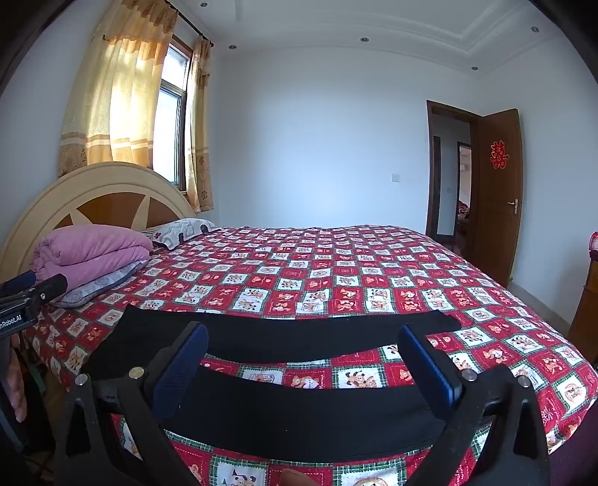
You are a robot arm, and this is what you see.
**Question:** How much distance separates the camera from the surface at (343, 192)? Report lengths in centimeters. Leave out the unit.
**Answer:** 236.5

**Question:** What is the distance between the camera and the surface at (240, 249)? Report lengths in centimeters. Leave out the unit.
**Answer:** 109.9

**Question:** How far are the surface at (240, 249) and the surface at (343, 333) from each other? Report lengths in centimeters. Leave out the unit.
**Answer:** 76.6

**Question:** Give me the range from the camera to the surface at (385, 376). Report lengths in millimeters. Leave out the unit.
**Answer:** 330

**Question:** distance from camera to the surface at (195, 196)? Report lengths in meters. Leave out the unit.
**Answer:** 1.792

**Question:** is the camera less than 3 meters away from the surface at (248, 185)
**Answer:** yep

